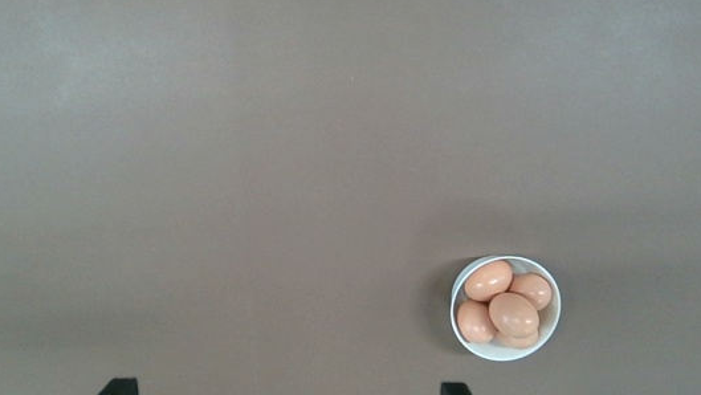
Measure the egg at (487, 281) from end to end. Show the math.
True size ≈ 5.6 cm
Edges: (465, 293), (511, 269)
Size in pixels = √((511 − 465)² + (293 − 269)²) = 52 px
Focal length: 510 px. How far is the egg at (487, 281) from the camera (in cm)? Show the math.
Depth = focal length × true size ÷ size in pixels = 510 × 5.6 ÷ 52 = 54.9 cm
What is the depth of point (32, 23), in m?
0.53
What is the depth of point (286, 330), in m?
0.59
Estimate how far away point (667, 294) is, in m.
0.59
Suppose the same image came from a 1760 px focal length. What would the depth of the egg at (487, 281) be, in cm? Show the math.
Depth = focal length × true size ÷ size in pixels = 1760 × 5.6 ÷ 52 = 189.5 cm
